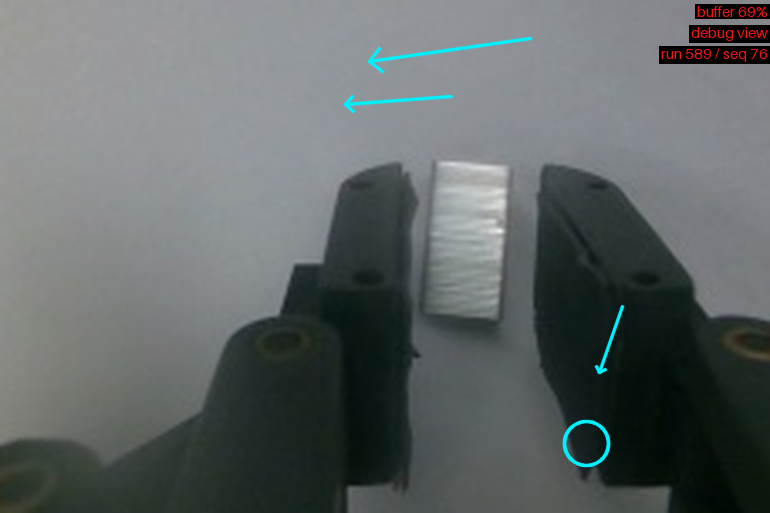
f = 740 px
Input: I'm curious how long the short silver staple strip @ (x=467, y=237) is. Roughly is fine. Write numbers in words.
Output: One inch
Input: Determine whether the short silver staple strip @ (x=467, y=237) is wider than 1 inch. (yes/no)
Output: No
